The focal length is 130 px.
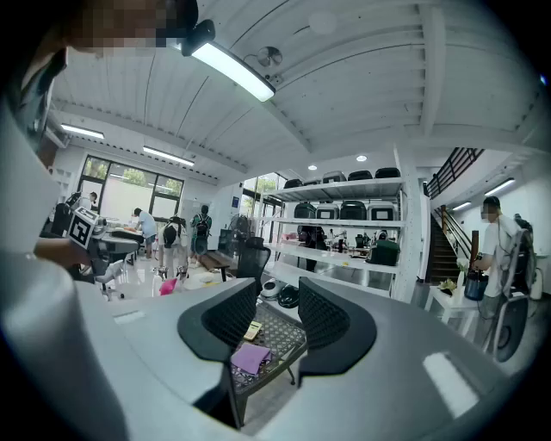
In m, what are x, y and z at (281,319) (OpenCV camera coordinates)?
(0.039, 0.742, 0.782)

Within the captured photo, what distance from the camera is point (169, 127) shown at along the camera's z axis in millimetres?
1638

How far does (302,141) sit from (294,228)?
18.254 ft

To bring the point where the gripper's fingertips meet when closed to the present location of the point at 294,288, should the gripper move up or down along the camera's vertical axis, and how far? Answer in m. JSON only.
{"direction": "down", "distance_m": 1.021}

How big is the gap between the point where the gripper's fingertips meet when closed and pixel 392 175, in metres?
1.692

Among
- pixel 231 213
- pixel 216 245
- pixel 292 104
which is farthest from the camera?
pixel 231 213

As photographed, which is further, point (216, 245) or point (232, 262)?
point (216, 245)

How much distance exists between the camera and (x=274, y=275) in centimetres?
173.9

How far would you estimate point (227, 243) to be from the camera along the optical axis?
14.477 ft

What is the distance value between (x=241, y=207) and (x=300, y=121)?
4.221 meters

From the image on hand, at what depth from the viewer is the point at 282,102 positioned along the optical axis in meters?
1.337

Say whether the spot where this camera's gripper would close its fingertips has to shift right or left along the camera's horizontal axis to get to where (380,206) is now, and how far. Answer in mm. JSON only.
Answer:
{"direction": "right", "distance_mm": 1102}

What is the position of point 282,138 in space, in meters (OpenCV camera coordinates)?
(0.109, -1.337, 2.035)

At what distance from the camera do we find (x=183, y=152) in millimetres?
2534

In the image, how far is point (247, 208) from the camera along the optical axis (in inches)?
218.17

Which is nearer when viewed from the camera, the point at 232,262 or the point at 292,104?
the point at 292,104

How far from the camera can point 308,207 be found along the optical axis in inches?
66.47

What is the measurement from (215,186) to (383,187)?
4.723 m

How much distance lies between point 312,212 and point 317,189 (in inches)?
12.30

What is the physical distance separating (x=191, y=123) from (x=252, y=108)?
110.3cm

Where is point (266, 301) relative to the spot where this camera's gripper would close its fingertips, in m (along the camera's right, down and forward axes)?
(-0.142, 1.208, 1.616)

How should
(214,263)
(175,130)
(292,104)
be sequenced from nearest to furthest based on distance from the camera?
(292,104)
(175,130)
(214,263)

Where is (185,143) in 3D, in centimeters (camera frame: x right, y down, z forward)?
(-181.1, -144.8, 207.6)

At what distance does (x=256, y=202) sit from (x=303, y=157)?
13.104ft

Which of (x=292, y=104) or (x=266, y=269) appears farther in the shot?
(x=266, y=269)

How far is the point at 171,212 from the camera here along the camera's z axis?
3.652m

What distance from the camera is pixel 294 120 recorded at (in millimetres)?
1616
